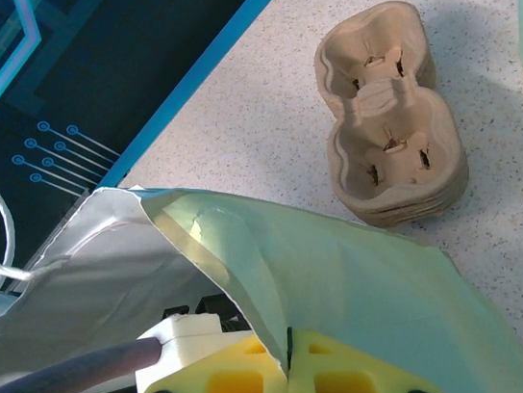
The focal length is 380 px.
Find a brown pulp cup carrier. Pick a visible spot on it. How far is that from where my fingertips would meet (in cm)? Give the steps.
Where the fingertips would meet: at (288, 349), depth ≈ 9.3 cm
Brown pulp cup carrier: at (398, 164), depth ≈ 34.5 cm
Forward = object depth - fingertip depth = 34.5 - 9.3 = 25.2 cm
Right of the fingertips ≈ 10.4 cm
Down from the fingertips ≈ -7.6 cm
Straight-line distance = √(forward² + right² + down²) = √(25.2² + 10.4² + (-7.6)²) = 28.3 cm
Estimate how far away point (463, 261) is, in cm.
32.5
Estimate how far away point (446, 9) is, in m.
0.428
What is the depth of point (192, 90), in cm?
66.5
